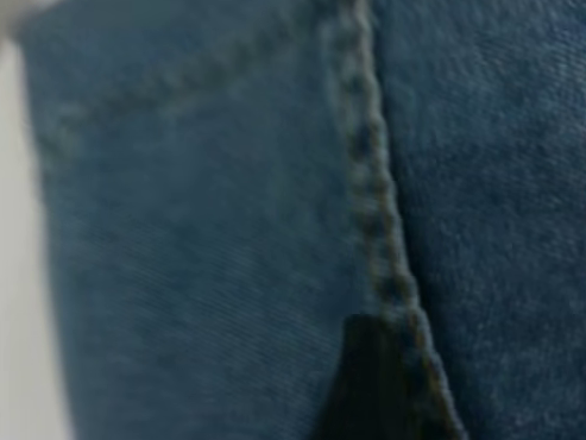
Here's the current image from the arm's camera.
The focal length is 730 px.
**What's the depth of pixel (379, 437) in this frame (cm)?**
9.0cm.

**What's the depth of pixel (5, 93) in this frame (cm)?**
23.3cm.

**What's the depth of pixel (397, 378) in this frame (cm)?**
10.6cm.

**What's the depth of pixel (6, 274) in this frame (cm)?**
22.1cm.

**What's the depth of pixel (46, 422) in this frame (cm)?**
21.4cm.

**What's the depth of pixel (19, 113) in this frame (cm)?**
23.1cm.

